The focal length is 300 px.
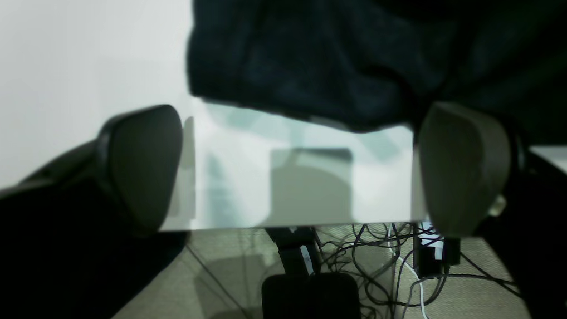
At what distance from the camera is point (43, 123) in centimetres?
14.6

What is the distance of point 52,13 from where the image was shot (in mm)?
136

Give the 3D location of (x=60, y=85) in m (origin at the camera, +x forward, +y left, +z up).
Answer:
(0.141, 0.098, 0.033)

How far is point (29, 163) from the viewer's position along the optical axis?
0.15 meters

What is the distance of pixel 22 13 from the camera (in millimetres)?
139

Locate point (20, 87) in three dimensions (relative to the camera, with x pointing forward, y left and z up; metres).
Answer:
(0.145, 0.118, 0.033)

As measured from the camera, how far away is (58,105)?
0.14 meters

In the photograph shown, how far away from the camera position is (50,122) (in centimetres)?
14.5

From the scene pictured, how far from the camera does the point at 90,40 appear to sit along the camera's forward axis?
0.445 feet

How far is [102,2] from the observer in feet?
0.43

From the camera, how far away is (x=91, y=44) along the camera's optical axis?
0.446 ft
